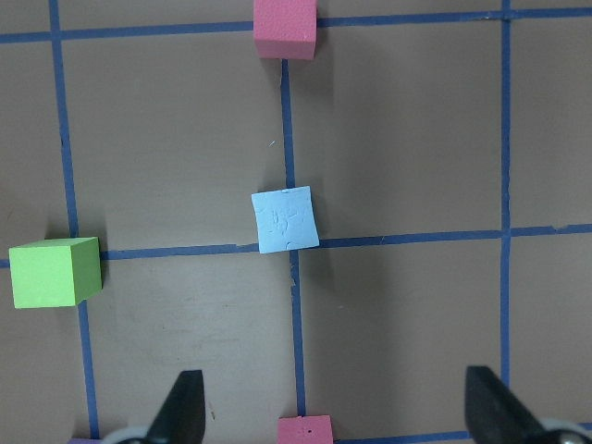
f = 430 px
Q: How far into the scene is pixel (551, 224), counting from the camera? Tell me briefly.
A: It's 48.7 cm away.
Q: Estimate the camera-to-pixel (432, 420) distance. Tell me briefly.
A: It's about 50.4 cm away.
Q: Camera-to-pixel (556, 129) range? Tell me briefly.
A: The camera is 47.7 cm from pixel (556, 129).
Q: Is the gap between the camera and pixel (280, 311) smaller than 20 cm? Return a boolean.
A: false
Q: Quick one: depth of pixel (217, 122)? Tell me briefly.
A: Estimated at 46.9 cm.
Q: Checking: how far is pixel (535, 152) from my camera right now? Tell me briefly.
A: About 47.9 cm.
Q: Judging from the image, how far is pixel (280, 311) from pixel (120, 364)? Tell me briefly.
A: My estimate is 19.3 cm.
